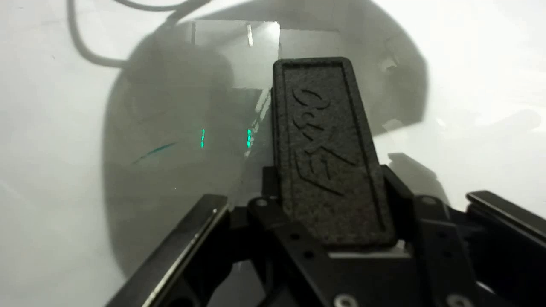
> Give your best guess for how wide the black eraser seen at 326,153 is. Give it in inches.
1.9
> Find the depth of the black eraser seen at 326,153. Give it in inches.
6.0
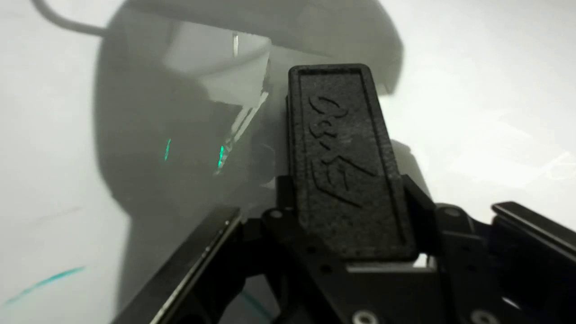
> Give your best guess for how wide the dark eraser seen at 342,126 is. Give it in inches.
1.9
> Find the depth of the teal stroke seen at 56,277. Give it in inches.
5.8
